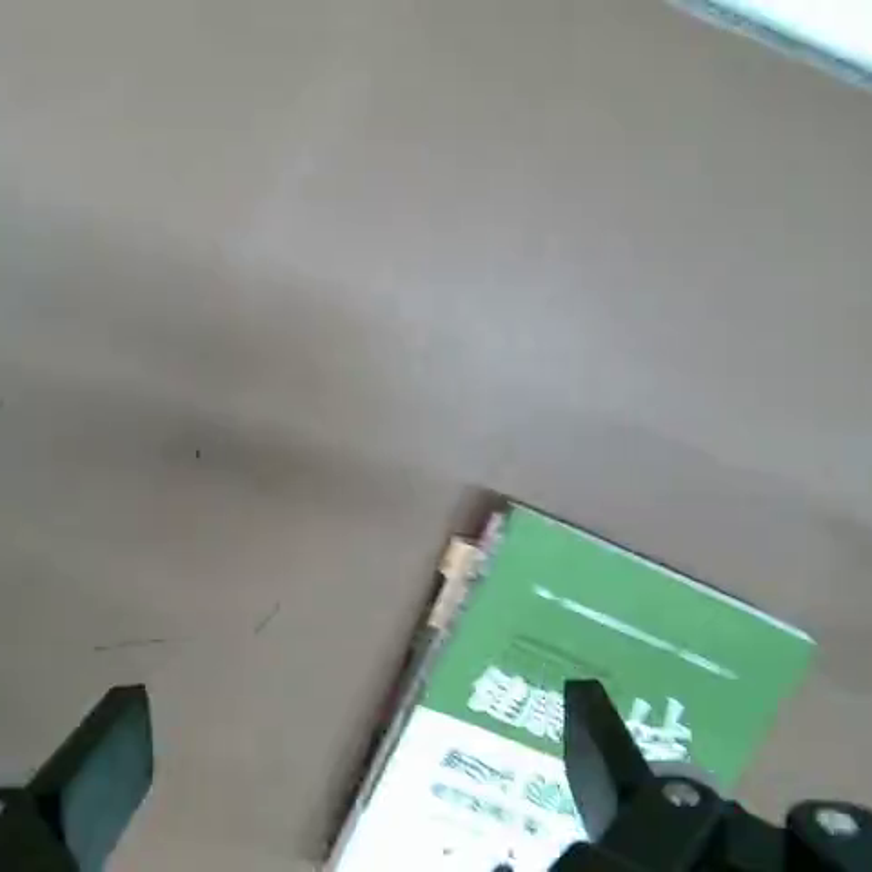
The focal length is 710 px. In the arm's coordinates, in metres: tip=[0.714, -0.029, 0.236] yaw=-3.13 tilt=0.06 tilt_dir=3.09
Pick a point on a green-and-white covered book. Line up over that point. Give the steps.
Green-and-white covered book: at (696, 667)
Where the gripper would land: (361, 491)
Gap right in the image ≈ 0.170 m
Gap up in the image ≈ -0.088 m
Image right, in the arm's axes = (cos(yaw), sin(yaw)) = (cos(-3.13), sin(-3.13)) = (-1.000, -0.012)
Image up, in the arm's axes = (-sin(yaw), cos(yaw)) = (0.012, -1.000)
Move = gap right · image right + gap up · image up = 0.170 · (-1.000, -0.012) + (-0.088) · (0.012, -1.000) = (-0.171, 0.086) m
Target = tip + move = (0.714, -0.029) + (-0.171, 0.086) = (0.543, 0.057) m
Length of the move = √((-0.171)² + 0.086²) = 0.191 m
Lined up already (within 0.02 m)? 0.191 ≥ 0.02, so no
